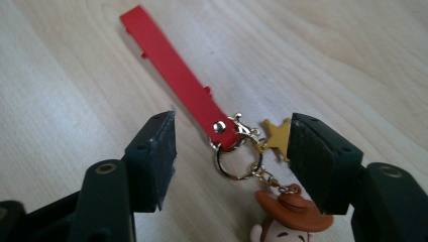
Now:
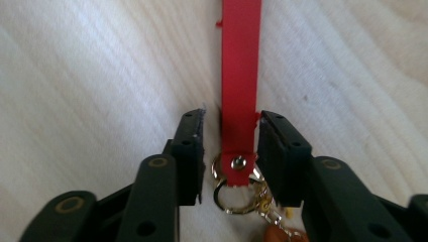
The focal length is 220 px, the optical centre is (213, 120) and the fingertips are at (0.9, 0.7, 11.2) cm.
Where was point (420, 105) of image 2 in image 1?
[350, 78]
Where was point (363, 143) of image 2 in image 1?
[320, 109]
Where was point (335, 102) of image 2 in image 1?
[287, 78]
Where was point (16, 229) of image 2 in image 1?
out of view
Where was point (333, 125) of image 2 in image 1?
[292, 95]
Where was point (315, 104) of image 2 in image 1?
[273, 80]
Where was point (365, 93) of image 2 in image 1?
[307, 71]
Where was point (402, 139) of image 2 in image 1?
[349, 104]
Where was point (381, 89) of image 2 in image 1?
[318, 68]
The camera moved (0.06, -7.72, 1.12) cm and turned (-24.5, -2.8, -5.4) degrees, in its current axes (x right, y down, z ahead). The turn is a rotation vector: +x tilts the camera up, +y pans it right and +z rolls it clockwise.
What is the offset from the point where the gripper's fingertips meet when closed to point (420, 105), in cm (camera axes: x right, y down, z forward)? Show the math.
Match in image 1: (350, 78)
Lens distortion: small
Corrected for the turn = (350, 78) rotated by (24.5, 2.8, 5.4) degrees = (403, -21)
Parallax in y = -21 - 105 = -126 px
Pixels from centre = -21 - 120 = -141 px
Depth = (focal length · move down - pixels from centre · move ahead) / parallax = (220 · (-7.72) - (-141) · 1.12) / (-126) = (-1698.4 - (-157.92)) / (-126) = -1540.48 / (-126) = 12.2 cm
Right of the camera = (x - centre x) · depth / focal length = (420 - 213) · 12.2 / 220 = 11.5 cm
Down from the camera = (y - centre y) · depth / focal length = (105 - 120) · 12.2 / 220 = -0.8 cm
Offset = (right, down, depth) - fingertips = (11.5, -0.8, 12.2) - (0.9, 0.7, 11.2) = (10.6, -1.5, 1.0) cm
Between the fingers? no
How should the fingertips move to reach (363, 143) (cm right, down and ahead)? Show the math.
Match in image 1: (320, 109)
Lens distortion: small
Corrected for the turn = (320, 109) rotated by (24.5, 2.8, 5.4) degrees = (353, 17)
Parallax in y = 17 - 143 = -126 px
Pixels from centre = 17 - 120 = -103 px
Depth = (focal length · move down - pixels from centre · move ahead) / parallax = (220 · (-7.72) - (-103) · 1.12) / (-126) = (-1698.4 - (-115.36)) / (-126) = -1583.04 / (-126) = 12.6 cm
Right of the camera = (x - centre x) · depth / focal length = (363 - 213) · 12.6 / 220 = 8.6 cm
Down from the camera = (y - centre y) · depth / focal length = (143 - 120) · 12.6 / 220 = 1.3 cm
Offset = (right, down, depth) - fingertips = (8.6, 1.3, 12.6) - (0.9, 0.7, 11.2) = (7.7, 0.6, 1.4) cm
Between the fingers? no
